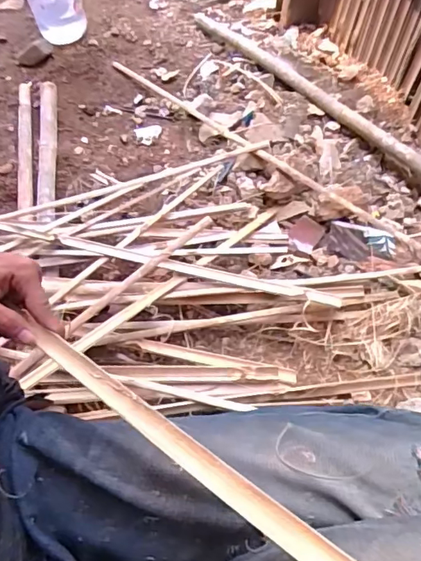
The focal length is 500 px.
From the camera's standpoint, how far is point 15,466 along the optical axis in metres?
0.451

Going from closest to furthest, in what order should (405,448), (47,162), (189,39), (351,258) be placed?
(405,448) → (351,258) → (47,162) → (189,39)

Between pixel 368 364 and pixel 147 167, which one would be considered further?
pixel 147 167

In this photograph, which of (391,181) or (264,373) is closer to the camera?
(264,373)

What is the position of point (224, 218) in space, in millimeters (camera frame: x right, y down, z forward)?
(31, -133, 1082)

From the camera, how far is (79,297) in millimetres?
920

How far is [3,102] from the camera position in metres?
1.319

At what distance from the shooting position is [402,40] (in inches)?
44.93

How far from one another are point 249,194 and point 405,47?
0.497 m

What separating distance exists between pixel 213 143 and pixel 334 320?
1.766 feet

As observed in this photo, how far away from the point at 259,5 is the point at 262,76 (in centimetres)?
44.2

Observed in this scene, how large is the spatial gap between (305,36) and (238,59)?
9.09 inches

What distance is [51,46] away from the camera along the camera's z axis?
1462 millimetres

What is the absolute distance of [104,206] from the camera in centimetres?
109.1

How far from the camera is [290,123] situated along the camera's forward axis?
118.7 cm

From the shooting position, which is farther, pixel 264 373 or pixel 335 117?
pixel 335 117

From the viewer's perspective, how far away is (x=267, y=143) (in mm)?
1150

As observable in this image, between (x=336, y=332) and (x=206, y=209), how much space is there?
1.220 feet

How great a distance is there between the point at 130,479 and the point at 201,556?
8.3 centimetres

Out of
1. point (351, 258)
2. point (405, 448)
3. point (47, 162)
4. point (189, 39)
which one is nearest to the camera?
point (405, 448)

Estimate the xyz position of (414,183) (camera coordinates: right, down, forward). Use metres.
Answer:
(0.431, -0.207, 1.071)

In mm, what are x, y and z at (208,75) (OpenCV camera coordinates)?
(-6, -585, 1410)

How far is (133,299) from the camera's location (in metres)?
0.909
